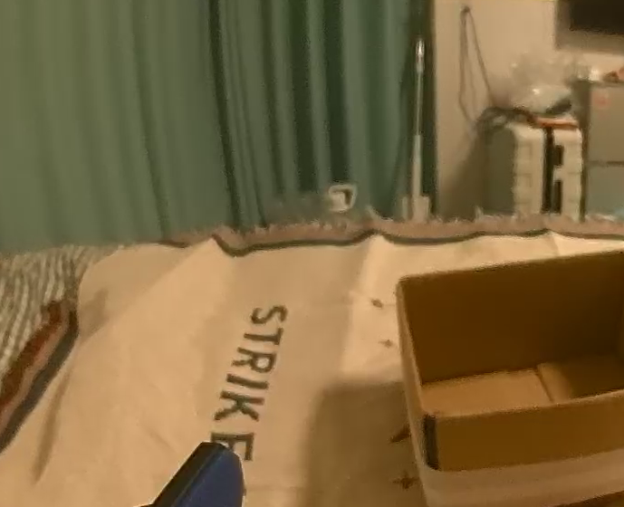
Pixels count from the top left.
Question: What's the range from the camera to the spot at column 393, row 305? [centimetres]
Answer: 60

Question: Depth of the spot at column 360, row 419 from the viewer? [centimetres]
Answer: 46

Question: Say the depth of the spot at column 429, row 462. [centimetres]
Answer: 30

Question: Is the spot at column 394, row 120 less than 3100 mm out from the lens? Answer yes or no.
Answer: Yes

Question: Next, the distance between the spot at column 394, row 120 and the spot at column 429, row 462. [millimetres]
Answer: 2157

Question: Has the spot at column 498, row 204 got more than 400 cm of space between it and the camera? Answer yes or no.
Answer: No

